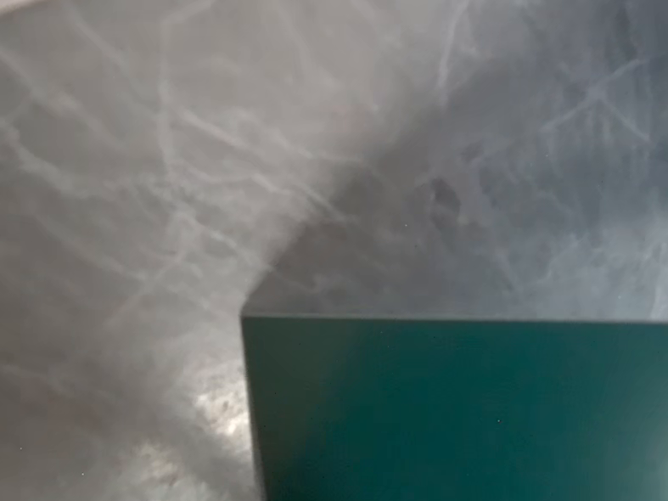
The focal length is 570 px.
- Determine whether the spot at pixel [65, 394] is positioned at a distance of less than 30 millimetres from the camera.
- No.
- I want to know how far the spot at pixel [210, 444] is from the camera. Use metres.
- 0.082 metres, roughly.
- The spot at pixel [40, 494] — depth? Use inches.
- Roughly 2.7 inches from the viewpoint.
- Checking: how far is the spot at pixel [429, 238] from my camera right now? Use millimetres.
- Roughly 100 millimetres from the viewpoint.
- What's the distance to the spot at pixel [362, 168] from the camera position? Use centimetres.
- Maybe 9.0 centimetres.
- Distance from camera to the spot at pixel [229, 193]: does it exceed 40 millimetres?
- Yes.
